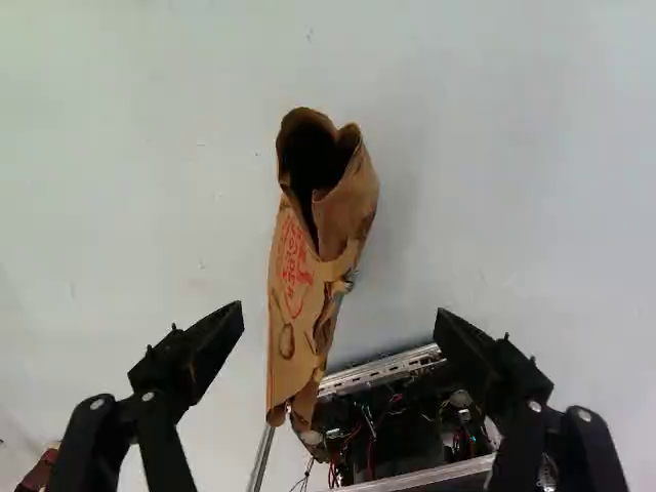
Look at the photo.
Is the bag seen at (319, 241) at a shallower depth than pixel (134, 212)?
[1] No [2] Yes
[2]
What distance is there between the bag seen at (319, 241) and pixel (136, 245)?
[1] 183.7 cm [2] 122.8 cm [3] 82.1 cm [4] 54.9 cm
[4]
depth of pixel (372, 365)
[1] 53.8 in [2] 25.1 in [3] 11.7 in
[2]
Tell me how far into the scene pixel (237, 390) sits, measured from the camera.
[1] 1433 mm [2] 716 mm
[2]
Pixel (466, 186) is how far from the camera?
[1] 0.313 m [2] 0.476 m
[2]
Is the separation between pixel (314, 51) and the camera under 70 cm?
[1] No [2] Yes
[2]
